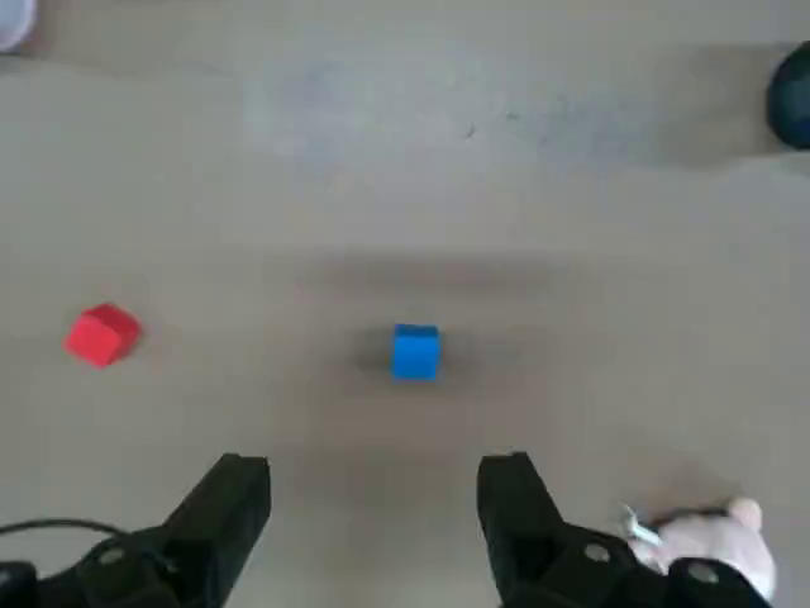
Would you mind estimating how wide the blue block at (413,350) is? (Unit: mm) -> about 40mm
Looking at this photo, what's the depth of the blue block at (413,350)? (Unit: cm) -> about 38.7cm
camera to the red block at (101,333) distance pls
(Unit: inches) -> about 15.1in
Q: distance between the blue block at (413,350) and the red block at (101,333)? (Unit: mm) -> about 247mm
